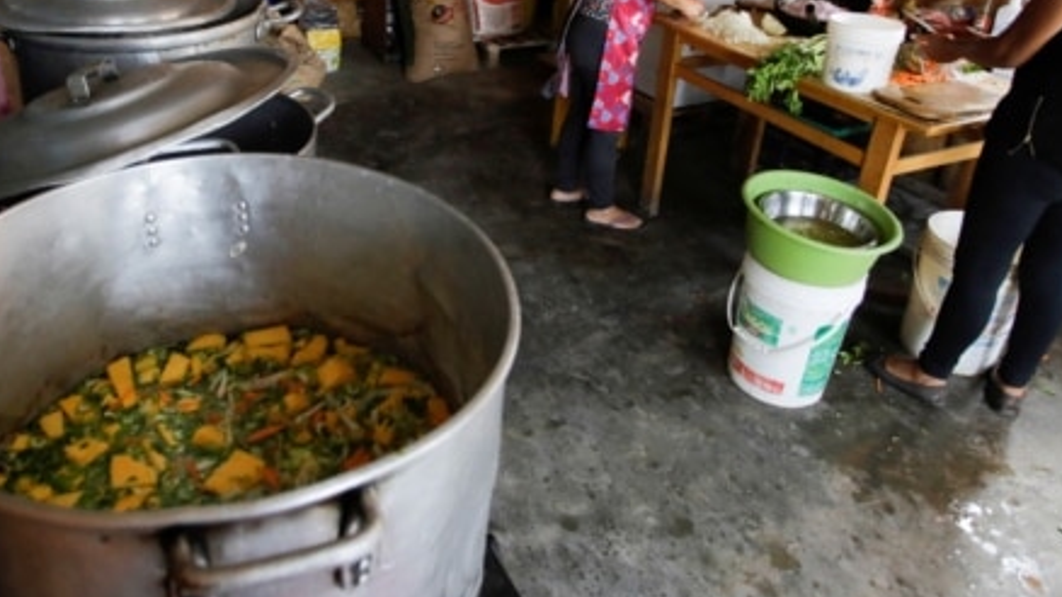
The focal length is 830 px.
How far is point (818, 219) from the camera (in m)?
2.559
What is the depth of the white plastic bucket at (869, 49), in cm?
262.1
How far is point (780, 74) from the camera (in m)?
2.855
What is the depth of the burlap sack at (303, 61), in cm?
385.4
